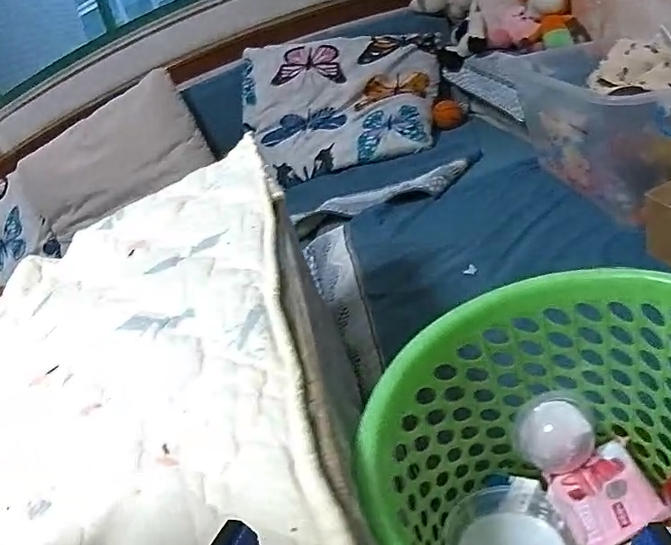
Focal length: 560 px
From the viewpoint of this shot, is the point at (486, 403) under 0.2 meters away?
nope

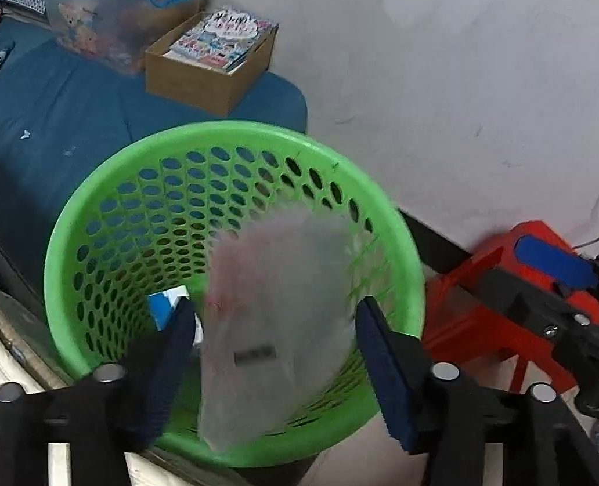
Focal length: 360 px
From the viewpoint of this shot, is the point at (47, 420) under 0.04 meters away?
nope

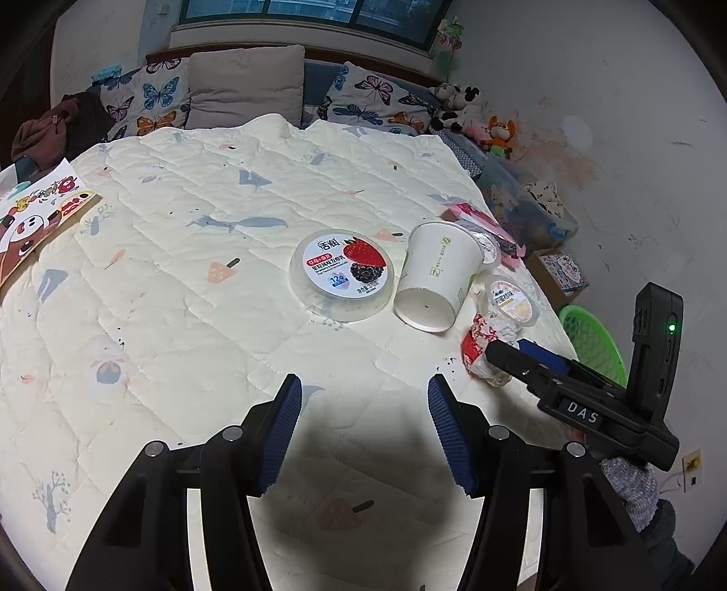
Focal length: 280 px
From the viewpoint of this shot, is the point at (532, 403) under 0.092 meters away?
nope

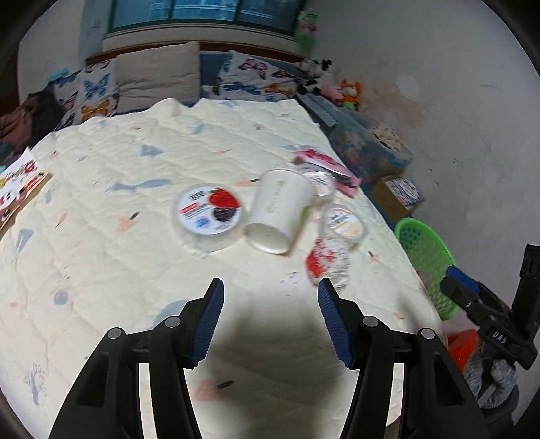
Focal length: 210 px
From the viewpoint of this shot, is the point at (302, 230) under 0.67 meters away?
yep

